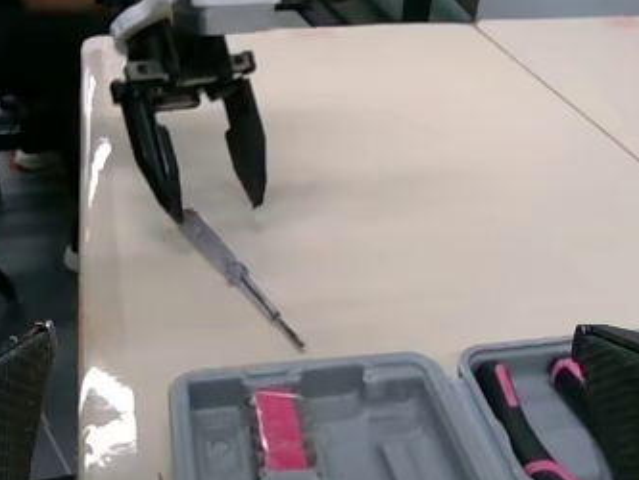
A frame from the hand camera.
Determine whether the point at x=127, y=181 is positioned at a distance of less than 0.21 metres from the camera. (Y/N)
N
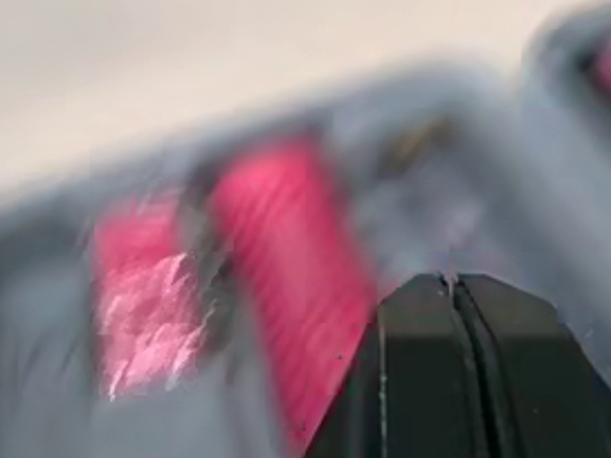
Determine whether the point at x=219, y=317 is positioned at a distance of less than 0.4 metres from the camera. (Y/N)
Y
